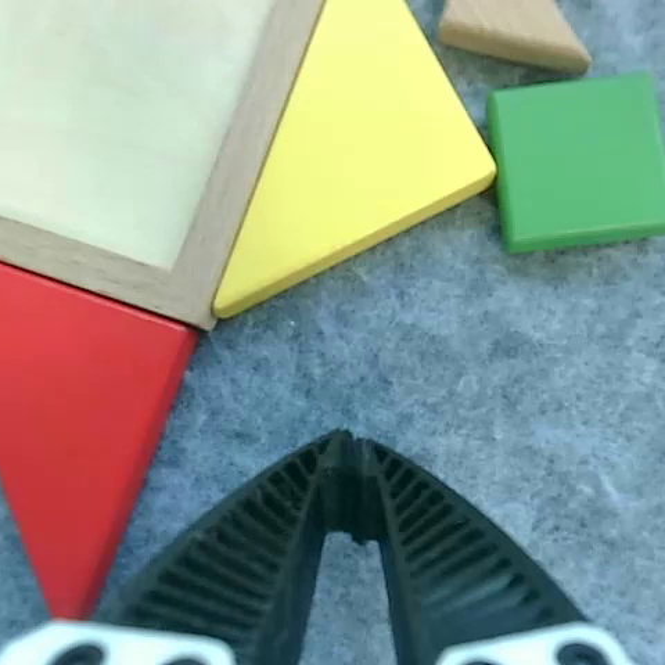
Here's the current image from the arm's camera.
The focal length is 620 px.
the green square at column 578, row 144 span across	3.4 centimetres
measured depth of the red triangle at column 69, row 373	13.0 centimetres
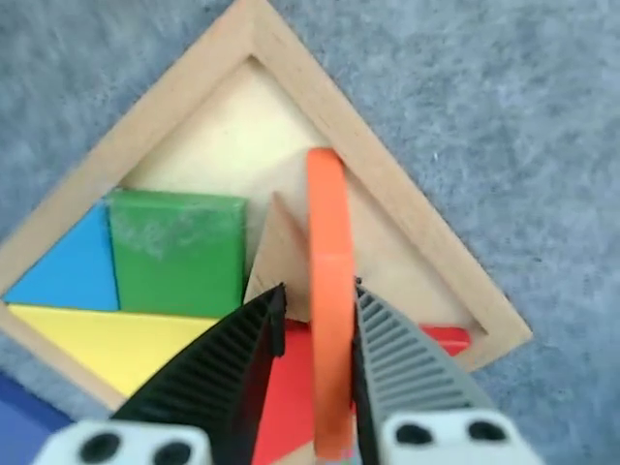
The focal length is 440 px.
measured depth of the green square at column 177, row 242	11.8 centimetres
